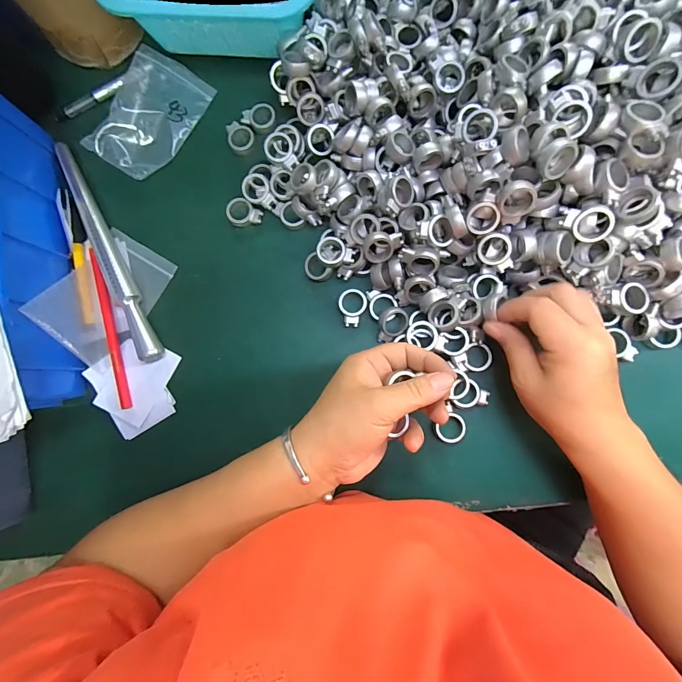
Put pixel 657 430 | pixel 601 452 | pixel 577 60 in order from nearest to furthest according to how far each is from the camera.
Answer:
pixel 601 452
pixel 577 60
pixel 657 430

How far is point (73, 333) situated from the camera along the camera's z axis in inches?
12.39

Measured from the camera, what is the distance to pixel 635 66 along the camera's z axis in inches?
10.26

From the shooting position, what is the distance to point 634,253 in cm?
27.6

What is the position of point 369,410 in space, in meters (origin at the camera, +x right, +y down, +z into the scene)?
(0.017, 0.043, 0.213)

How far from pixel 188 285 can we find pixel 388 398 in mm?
234

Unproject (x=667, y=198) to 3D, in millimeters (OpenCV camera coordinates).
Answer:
(244, -106, 260)

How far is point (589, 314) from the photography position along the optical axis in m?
0.24

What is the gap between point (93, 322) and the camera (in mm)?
337

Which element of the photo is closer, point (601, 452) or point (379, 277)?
point (601, 452)

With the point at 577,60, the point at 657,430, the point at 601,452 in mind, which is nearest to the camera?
the point at 601,452

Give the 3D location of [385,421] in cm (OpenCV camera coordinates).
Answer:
(2.8, 5.0, 21.7)

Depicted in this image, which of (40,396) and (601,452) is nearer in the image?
(601,452)

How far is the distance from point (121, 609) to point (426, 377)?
0.701 feet

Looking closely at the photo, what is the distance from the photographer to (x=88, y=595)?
0.18 metres

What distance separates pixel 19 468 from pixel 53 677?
0.868 ft

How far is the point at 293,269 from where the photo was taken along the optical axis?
0.33 metres

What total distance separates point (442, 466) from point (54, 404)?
0.36 meters

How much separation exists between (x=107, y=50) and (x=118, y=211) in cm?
16.1

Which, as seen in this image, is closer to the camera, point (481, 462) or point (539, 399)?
point (539, 399)

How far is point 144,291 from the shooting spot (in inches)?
13.34

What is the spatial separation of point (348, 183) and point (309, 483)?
0.25 meters

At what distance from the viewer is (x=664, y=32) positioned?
251 millimetres
